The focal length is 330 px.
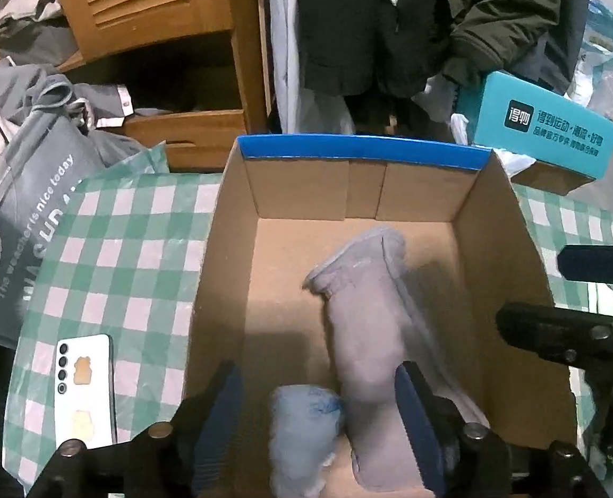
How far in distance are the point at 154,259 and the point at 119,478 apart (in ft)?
1.001

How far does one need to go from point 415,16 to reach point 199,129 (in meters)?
0.555

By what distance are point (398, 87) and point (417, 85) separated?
38 millimetres

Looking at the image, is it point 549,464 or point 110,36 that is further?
point 110,36

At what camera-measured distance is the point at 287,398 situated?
21.1 centimetres

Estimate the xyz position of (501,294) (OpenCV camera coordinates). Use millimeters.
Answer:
(161, 34, 233)

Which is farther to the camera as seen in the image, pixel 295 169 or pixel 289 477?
pixel 295 169

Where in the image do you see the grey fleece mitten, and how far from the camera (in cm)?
[372,328], 22.5 cm

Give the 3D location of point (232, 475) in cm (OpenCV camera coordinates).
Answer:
(-6.2, 18.2, 21.3)

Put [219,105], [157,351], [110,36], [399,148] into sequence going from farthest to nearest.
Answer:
[219,105] → [110,36] → [157,351] → [399,148]

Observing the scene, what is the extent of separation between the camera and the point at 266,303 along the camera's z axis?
0.298 meters

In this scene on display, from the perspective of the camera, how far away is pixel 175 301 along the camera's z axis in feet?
1.014

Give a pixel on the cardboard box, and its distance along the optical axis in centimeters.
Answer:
(233,264), 26.1 centimeters

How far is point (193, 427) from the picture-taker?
7.2 centimetres

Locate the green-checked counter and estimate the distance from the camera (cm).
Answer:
(122, 254), 33.7 cm

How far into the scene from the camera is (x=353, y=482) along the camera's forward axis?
8.24 inches

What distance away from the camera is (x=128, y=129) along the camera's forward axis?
733 mm

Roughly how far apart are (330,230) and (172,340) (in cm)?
19.4

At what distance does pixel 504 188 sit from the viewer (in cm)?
22.9

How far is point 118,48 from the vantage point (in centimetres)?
53.1
